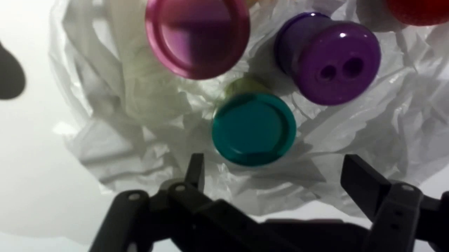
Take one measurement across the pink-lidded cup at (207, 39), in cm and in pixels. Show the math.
True size ≈ 4.9 cm
Edges: (148, 39), (248, 39)
Size in pixels = 248 - 148 = 100 px
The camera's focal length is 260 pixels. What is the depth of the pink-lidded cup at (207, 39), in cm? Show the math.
Distance from the camera = focal length × true size / size in pixels = 260 × 4.9 / 100 = 12.7 cm
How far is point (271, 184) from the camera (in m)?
0.217
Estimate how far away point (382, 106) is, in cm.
20.0
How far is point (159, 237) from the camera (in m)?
0.114
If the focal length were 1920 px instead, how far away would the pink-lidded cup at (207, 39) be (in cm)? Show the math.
Distance from the camera = focal length × true size / size in pixels = 1920 × 4.9 / 100 = 94.1 cm
